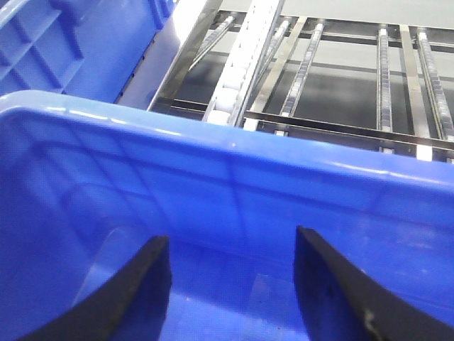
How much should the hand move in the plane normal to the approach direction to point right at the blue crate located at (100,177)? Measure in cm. 8.6 cm left and 2.0 cm down
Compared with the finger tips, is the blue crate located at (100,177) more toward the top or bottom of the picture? top
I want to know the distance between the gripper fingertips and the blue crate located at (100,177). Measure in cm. 14.7 cm
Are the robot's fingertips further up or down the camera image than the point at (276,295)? up
